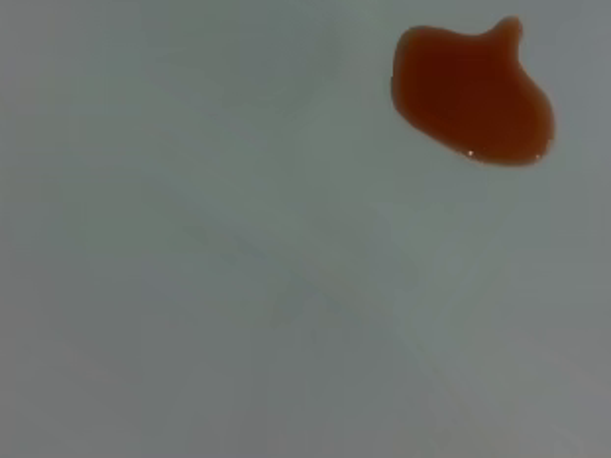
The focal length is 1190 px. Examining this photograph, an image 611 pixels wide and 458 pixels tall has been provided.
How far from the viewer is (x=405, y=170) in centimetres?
30.0

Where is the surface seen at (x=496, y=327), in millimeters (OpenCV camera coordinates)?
(45, 23, 287)

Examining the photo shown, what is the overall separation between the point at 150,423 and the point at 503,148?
0.123m

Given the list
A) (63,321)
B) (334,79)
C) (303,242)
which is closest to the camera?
(63,321)

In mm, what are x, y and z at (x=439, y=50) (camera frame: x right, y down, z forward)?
(36, -48, 323)

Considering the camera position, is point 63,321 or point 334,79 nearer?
point 63,321

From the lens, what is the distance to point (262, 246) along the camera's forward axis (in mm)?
276

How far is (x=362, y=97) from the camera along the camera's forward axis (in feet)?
1.006

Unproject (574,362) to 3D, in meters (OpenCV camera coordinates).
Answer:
(0.064, 0.032, 0.290)

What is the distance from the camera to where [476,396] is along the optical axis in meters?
0.276

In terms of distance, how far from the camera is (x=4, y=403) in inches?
9.39

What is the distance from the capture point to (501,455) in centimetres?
27.1

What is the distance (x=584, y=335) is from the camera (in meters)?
0.295

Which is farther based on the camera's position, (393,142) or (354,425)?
(393,142)

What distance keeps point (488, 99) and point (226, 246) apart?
9.1 centimetres

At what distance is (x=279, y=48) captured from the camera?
305mm

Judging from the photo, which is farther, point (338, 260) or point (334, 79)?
point (334, 79)

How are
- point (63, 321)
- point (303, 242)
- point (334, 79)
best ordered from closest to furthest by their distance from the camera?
point (63, 321) → point (303, 242) → point (334, 79)

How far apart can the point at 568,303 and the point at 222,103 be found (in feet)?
0.321

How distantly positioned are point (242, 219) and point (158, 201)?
0.020 m

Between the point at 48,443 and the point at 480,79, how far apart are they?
0.154 meters

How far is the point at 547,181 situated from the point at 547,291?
0.032 m

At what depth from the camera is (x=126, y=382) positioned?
0.819 ft
